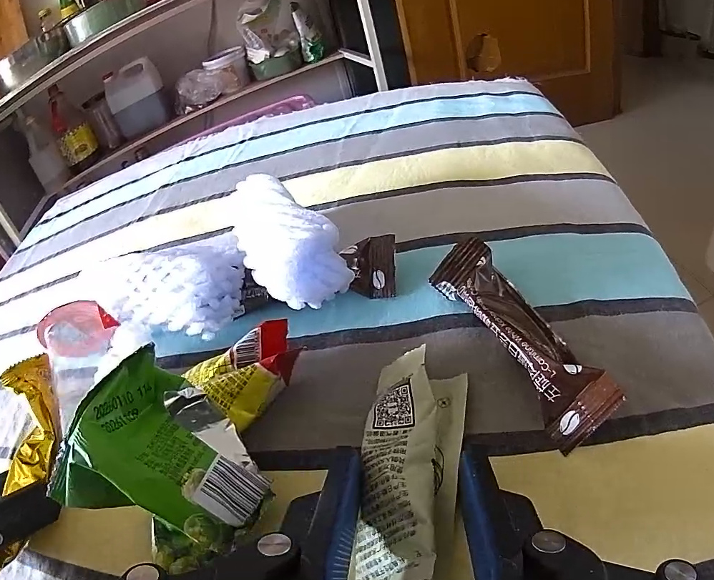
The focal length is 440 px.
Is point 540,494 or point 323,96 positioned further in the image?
point 323,96

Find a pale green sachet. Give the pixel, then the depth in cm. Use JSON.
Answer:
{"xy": [406, 465], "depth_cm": 10.6}

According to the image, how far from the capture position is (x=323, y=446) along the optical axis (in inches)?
5.42

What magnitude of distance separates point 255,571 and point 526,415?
0.316 ft

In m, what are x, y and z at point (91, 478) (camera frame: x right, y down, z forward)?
(-0.082, 0.052, 0.107)

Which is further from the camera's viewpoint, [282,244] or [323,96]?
[323,96]

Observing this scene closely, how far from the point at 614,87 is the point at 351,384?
1656 mm

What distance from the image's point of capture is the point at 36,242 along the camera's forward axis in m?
0.407

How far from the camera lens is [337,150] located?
31.1 centimetres

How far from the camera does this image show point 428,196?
233mm

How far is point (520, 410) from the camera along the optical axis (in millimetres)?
128

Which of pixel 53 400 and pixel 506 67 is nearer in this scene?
pixel 53 400

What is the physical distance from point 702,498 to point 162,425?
0.164 m

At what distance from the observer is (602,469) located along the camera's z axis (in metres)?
0.106

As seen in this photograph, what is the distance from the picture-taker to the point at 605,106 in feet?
4.339

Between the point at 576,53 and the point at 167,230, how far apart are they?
142.7cm

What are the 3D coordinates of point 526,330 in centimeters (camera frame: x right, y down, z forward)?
(5.5, 1.3, 13.7)

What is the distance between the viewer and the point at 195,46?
3.776 ft
